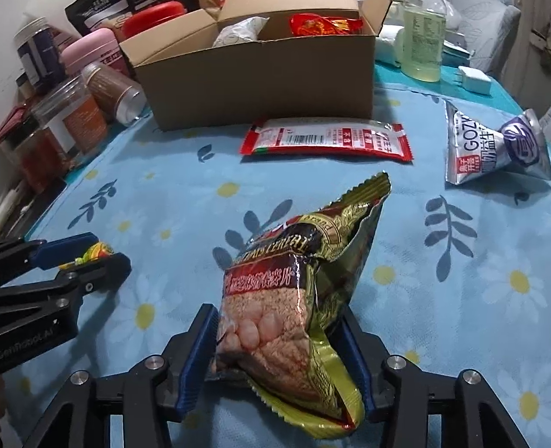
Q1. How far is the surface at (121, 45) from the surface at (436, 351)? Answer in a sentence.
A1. The distance from the surface at (121, 45) to the surface at (436, 351) is 36.2 cm.

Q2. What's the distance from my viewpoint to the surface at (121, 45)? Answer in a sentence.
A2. The z-distance from the camera to the surface at (121, 45) is 20.3 cm.

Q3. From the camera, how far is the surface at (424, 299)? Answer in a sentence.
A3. Judging by eye, the surface at (424, 299) is 11.7 cm from the camera.

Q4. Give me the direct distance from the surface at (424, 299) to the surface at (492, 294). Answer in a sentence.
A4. The surface at (492, 294) lies at a distance from the surface at (424, 299) of about 4.6 cm.

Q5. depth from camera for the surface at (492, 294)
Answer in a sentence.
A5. The camera is separated from the surface at (492, 294) by 10.8 cm.

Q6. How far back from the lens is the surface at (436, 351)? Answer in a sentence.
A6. The distance from the camera to the surface at (436, 351) is 9.8 cm.

